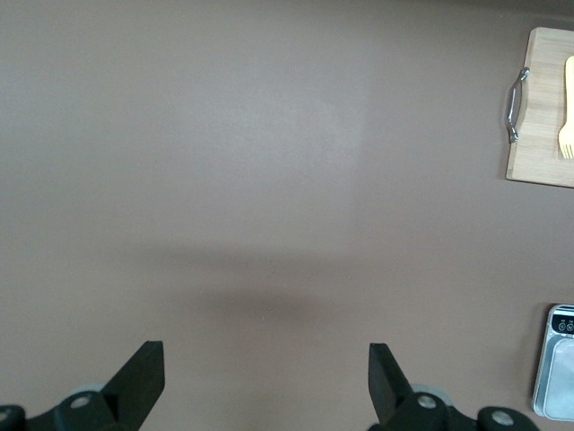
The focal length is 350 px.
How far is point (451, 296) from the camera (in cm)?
59.2
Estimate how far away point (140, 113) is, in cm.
53.1
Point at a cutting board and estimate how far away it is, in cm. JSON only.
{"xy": [536, 161], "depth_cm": 56.7}
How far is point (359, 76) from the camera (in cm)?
54.4
